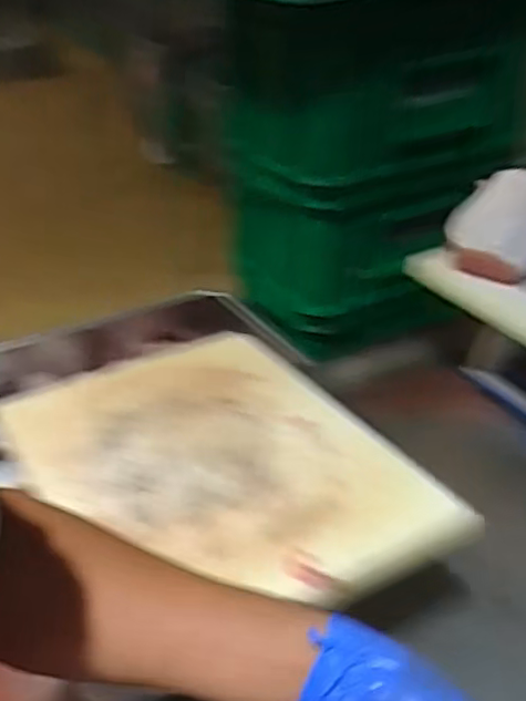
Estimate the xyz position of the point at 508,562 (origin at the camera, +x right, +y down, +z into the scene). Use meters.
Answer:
(0.270, 0.232, 0.723)

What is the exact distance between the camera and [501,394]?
982mm

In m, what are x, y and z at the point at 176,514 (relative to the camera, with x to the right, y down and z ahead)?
(-0.074, 0.140, 0.560)

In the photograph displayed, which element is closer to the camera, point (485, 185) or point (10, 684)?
point (10, 684)

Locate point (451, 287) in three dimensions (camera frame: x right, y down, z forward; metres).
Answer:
(0.249, -0.078, 0.942)

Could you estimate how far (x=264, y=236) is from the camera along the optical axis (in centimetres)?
152.5

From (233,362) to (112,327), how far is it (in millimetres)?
899

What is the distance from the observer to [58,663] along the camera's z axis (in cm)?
33.6

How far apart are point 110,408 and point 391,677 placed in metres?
0.45

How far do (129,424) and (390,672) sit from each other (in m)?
0.42

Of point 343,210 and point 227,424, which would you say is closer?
point 227,424

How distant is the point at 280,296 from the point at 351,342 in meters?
0.27

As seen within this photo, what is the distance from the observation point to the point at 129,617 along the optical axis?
1.093ft

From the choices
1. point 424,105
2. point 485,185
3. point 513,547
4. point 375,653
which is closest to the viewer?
point 375,653

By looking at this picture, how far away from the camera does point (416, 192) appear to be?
1.41m

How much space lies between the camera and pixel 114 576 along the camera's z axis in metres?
0.34

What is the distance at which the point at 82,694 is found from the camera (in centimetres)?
55.6

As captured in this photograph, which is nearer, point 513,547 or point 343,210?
point 513,547

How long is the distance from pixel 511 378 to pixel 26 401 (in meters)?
0.66

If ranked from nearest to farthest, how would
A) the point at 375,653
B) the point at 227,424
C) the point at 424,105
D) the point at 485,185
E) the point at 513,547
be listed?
the point at 375,653 < the point at 227,424 < the point at 513,547 < the point at 485,185 < the point at 424,105

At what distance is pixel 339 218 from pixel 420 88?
0.26 meters

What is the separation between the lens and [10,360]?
5.090ft

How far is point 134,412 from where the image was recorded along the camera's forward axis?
68.2 centimetres
